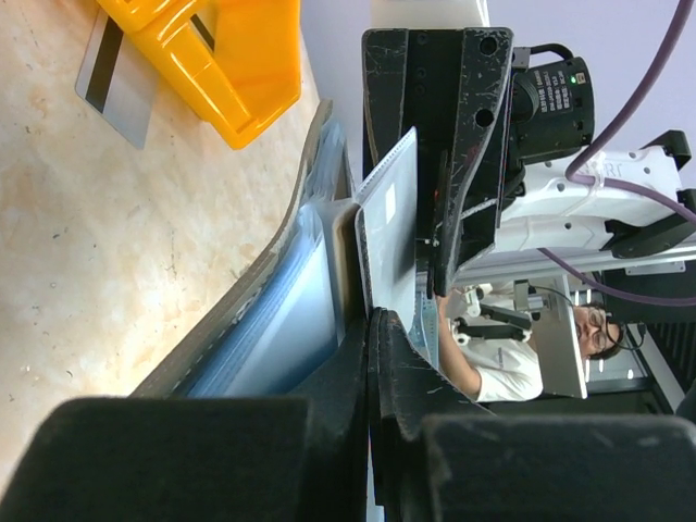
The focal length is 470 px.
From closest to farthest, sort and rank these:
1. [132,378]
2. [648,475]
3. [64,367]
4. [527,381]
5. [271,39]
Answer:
1. [648,475]
2. [64,367]
3. [132,378]
4. [271,39]
5. [527,381]

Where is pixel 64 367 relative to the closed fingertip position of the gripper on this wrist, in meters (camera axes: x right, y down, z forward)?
(-0.143, 0.031, 0.080)

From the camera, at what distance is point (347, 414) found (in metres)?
0.073

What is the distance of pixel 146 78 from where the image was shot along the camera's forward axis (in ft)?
1.039

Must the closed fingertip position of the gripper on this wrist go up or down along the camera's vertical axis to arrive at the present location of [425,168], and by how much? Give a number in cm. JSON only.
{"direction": "up", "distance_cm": 6.4}

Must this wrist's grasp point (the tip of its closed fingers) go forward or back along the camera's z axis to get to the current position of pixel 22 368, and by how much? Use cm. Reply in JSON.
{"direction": "forward", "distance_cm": 5.9}

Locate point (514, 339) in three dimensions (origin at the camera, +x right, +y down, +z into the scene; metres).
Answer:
(0.552, 0.260, 1.519)

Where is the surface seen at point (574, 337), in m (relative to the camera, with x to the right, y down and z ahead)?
(0.520, 0.176, 1.042)

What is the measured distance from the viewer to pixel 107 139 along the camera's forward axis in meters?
0.274

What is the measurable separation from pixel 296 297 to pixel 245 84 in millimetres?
314

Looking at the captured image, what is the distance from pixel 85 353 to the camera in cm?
24.1

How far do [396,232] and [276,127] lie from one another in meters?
0.407

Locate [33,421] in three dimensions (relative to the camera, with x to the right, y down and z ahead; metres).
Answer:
(-0.136, 0.069, 0.210)

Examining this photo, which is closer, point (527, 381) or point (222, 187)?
point (222, 187)

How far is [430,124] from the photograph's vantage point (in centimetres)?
22.2

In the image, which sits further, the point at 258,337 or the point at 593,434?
the point at 258,337

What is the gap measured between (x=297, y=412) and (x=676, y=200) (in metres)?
0.475

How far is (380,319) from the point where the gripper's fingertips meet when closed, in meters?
0.013

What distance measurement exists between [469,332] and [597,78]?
39.31 inches

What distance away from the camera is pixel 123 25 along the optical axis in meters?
0.262

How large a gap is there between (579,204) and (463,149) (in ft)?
0.841

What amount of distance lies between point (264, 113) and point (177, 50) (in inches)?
3.55

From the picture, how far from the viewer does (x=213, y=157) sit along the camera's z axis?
1.278 ft

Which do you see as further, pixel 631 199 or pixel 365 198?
pixel 631 199

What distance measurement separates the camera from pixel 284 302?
4.24 inches

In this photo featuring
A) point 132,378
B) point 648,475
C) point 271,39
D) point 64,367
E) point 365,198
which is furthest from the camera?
point 271,39

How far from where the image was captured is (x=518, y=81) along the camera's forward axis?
0.283 m
